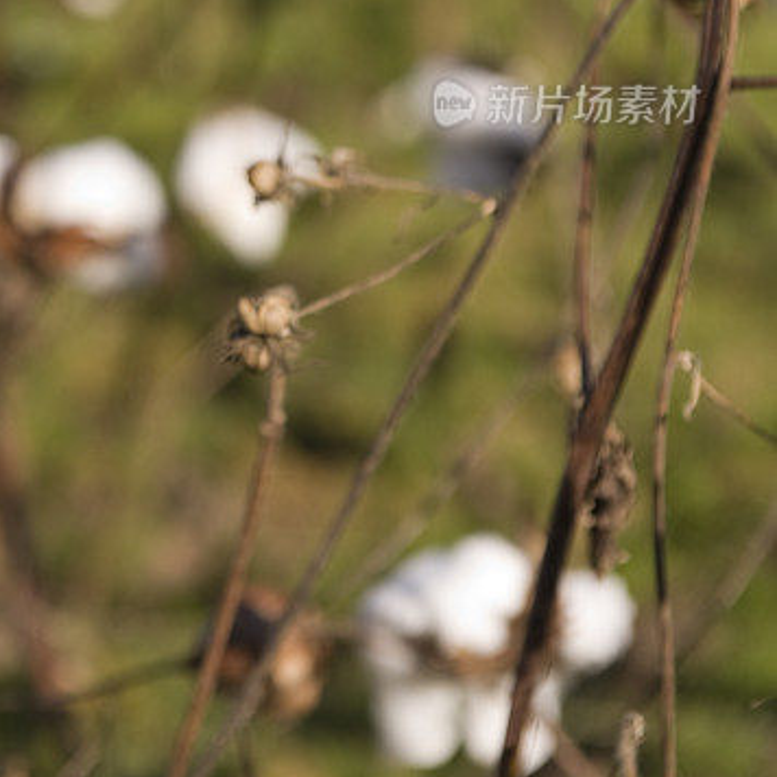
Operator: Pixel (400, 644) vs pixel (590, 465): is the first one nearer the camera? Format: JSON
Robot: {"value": false}
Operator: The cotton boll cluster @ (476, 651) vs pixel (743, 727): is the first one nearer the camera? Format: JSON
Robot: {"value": true}
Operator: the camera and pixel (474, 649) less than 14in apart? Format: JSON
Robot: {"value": false}
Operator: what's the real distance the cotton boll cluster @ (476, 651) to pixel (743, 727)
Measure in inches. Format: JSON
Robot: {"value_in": 11.7}
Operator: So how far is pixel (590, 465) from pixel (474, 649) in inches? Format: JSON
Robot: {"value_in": 6.5}
